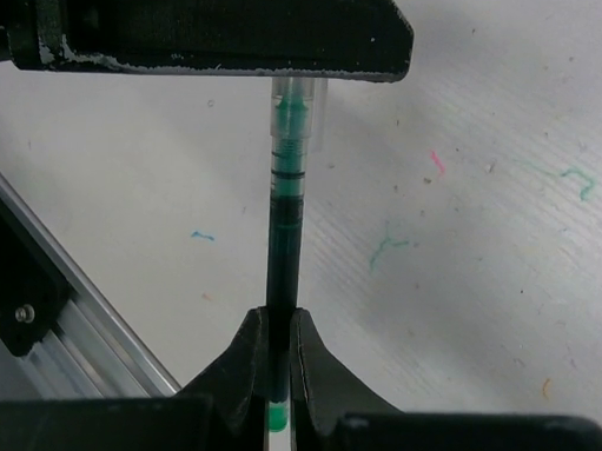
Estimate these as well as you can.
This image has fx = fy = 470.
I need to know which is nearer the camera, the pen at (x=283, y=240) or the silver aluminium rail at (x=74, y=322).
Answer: pen
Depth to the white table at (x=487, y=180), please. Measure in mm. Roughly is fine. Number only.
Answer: 221
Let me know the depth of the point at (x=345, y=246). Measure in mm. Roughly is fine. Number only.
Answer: 246
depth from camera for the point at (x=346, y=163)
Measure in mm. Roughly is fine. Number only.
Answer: 247
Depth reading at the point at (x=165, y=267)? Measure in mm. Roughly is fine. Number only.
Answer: 288
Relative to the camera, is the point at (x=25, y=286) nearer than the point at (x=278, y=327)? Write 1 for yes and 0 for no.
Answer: 0
